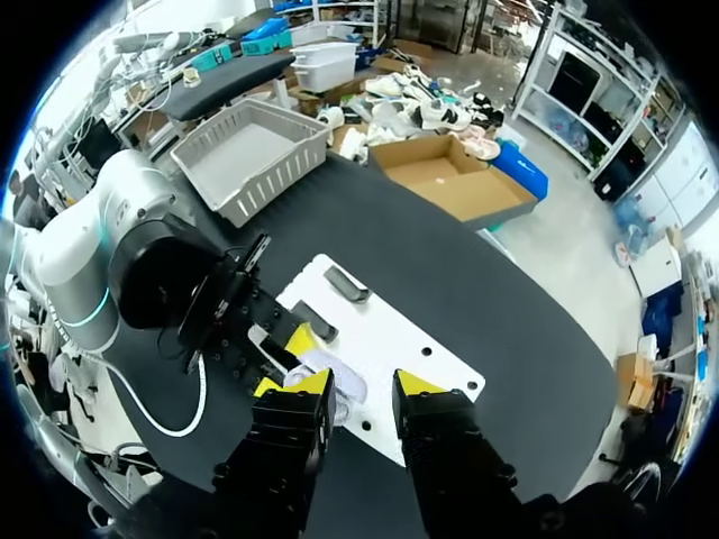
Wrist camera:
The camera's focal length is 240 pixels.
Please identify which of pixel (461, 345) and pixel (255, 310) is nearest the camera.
pixel (255, 310)
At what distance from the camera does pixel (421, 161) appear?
about 74.4 centimeters
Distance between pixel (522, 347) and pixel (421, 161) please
about 69.4 centimeters
